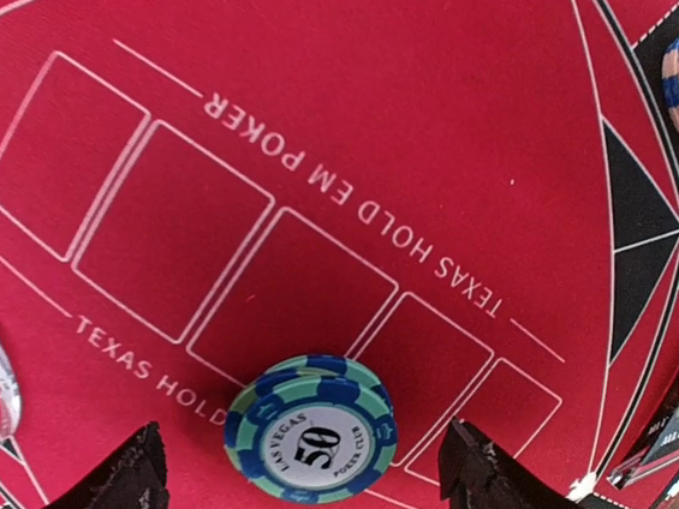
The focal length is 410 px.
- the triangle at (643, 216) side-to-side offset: right by 11.0 centimeters
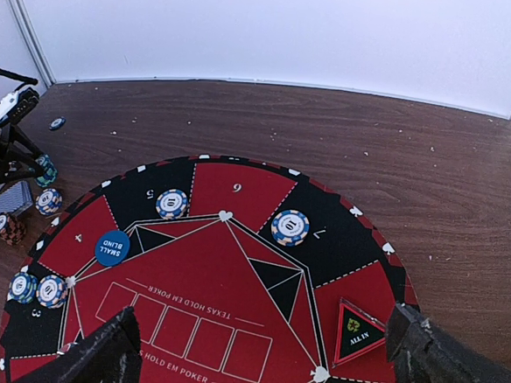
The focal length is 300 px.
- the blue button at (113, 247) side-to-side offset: left by 17.7 centimeters
